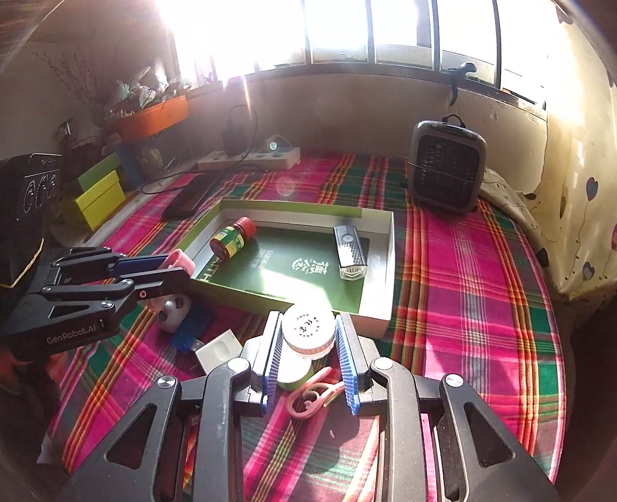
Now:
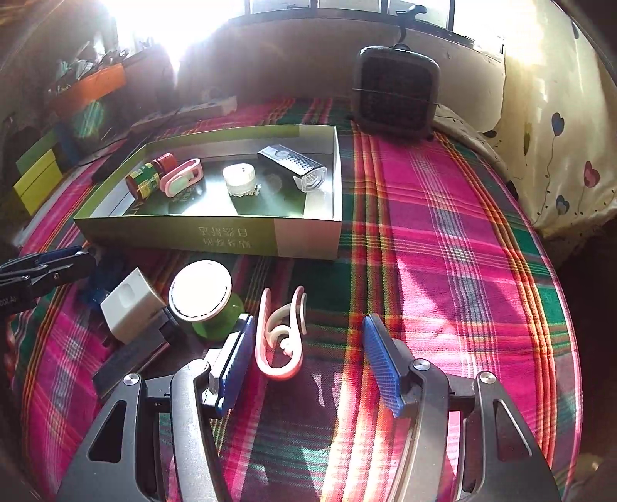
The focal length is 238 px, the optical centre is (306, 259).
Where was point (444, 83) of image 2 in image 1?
[491, 145]
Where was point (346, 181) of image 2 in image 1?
[397, 265]
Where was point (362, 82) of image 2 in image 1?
[417, 158]
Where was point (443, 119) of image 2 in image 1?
[488, 186]
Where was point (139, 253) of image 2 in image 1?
[223, 310]
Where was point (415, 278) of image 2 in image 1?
[437, 357]
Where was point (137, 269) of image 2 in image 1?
[230, 331]
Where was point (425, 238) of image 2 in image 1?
[451, 323]
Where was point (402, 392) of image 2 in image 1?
on the gripper
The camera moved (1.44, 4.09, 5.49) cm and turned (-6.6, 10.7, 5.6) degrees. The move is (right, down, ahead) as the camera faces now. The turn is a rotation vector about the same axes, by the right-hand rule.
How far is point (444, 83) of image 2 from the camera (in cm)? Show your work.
In image 1: (491, 145)
Lens distortion: too large to triangulate
Depth ≈ 32.3 cm
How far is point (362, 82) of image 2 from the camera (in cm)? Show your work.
In image 1: (417, 158)
Lens distortion: too large to triangulate
Depth ≈ 24.5 cm
